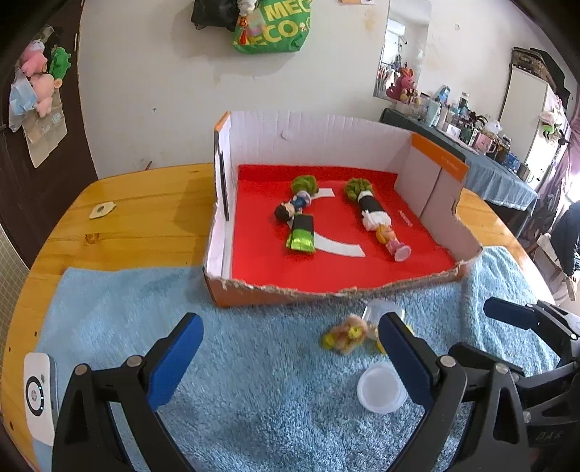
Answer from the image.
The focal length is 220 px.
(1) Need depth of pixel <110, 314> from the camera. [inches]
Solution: 5.8in from the camera.
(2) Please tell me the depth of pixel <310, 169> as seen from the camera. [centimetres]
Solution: About 30.6cm.
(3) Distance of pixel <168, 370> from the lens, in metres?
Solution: That's 0.068m.
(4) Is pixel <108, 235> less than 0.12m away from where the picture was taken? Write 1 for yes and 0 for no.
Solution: 0
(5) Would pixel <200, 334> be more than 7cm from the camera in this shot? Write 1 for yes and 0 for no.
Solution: 1
